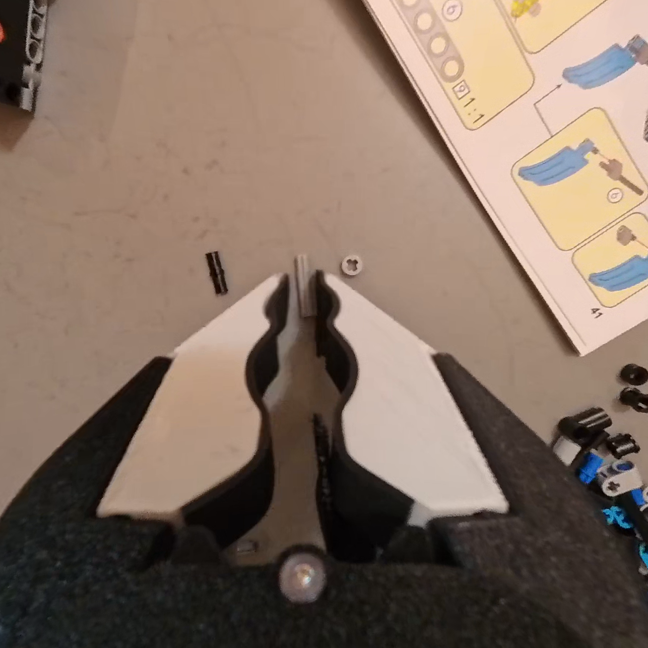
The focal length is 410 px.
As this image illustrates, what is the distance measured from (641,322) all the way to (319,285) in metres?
0.12

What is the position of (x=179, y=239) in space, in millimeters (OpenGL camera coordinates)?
(-57, 33, -155)

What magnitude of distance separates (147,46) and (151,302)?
93 millimetres

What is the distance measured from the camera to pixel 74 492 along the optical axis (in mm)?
64

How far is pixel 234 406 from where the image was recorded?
0.265 feet

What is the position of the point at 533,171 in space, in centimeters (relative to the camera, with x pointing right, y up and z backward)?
(7.1, 5.2, -14.1)

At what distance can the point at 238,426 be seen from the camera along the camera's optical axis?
0.08 metres

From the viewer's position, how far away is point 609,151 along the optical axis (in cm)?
13.9

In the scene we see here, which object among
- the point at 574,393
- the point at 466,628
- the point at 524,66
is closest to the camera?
the point at 466,628

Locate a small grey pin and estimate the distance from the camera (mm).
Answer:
[304, 288], 155 mm

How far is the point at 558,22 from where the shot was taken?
5.05 inches

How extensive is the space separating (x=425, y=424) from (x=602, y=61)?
134 millimetres

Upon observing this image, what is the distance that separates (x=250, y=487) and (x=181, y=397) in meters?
0.02

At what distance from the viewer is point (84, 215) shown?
6.06 inches

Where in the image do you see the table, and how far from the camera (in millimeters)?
[138, 174], 150 millimeters

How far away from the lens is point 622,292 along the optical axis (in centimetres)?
14.9

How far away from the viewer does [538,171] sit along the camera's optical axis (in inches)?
5.56

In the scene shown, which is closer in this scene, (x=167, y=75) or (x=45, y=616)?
(x=45, y=616)
